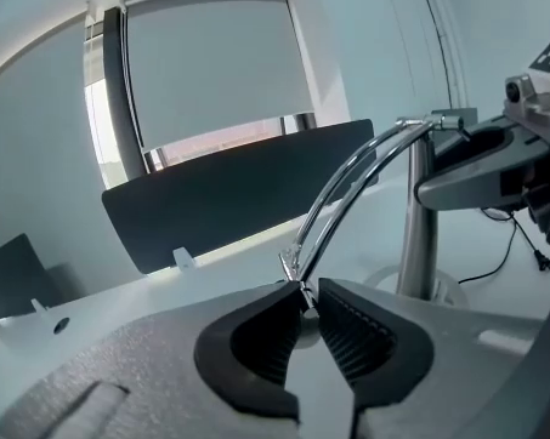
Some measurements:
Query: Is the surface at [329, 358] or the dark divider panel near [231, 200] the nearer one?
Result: The surface at [329, 358] is closer.
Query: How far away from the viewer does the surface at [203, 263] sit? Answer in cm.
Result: The surface at [203, 263] sits about 49.2 cm away.
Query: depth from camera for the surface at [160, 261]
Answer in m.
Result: It's 0.467 m away.
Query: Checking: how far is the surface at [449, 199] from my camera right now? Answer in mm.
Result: It's 92 mm away.
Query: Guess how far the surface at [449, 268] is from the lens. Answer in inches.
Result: Roughly 8.7 in.
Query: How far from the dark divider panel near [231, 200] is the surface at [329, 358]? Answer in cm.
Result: Looks like 39.0 cm.
